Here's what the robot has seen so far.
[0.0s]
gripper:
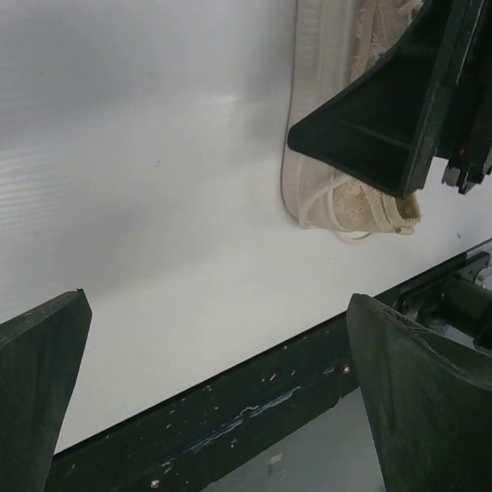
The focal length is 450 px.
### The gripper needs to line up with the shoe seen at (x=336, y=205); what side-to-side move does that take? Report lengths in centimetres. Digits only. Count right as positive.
7.5

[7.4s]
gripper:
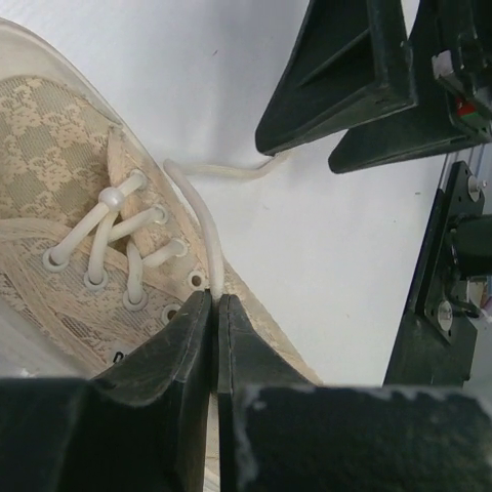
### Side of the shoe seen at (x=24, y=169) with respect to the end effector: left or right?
left

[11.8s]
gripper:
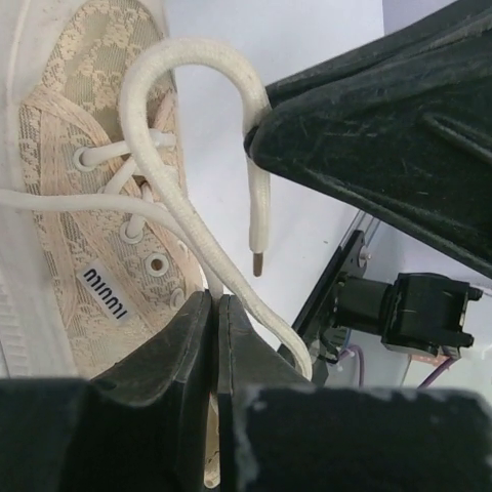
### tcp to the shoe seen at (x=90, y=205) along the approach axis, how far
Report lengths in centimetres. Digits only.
3.2

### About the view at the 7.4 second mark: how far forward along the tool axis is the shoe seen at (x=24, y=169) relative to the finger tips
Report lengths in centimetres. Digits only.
4.7

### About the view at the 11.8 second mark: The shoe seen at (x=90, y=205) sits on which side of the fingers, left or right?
left

